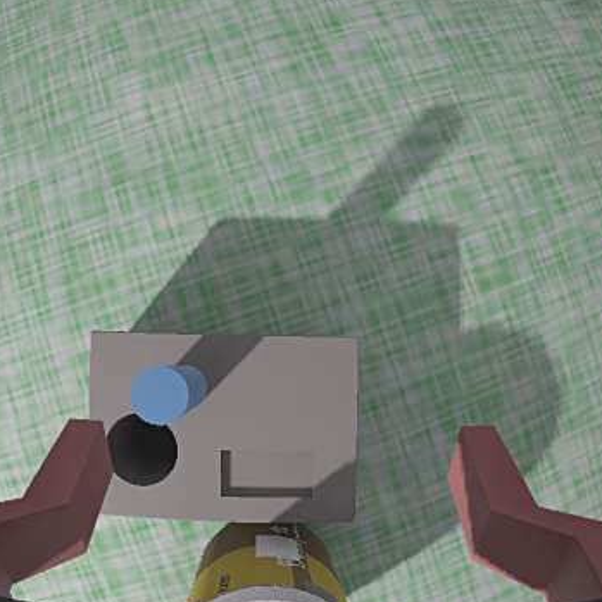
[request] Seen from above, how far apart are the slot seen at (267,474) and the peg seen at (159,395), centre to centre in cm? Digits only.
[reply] 5.2
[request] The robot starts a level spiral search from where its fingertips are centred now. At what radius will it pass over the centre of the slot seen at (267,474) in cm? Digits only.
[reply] 2.9
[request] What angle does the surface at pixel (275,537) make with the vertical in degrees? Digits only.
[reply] 0
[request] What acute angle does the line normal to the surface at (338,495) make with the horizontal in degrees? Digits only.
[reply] 90
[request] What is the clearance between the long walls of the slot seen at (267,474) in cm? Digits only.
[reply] 2.1
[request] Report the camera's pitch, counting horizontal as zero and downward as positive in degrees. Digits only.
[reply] 82
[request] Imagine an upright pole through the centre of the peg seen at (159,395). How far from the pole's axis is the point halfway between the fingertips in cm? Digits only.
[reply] 3.7
